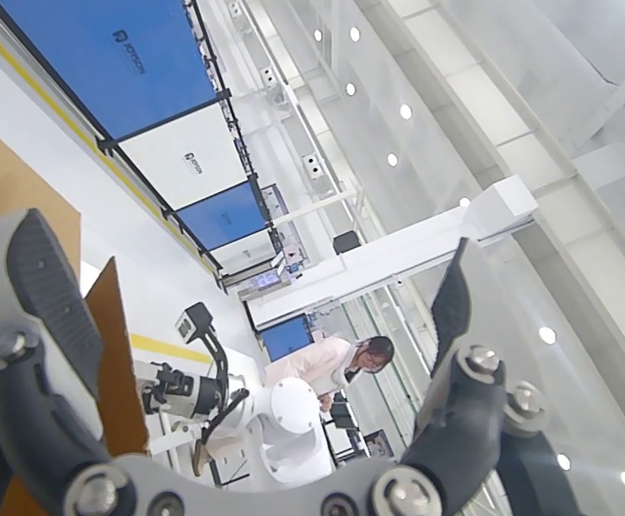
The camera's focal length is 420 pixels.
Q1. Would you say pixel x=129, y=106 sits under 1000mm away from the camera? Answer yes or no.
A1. No.

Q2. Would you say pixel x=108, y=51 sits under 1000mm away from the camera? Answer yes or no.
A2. No.

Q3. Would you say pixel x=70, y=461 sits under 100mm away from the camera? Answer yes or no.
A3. Yes.

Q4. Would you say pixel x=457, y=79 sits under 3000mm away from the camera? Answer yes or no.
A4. No.

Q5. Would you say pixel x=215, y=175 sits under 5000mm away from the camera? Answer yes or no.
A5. Yes.

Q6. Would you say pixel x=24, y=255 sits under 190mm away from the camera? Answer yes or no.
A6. Yes.

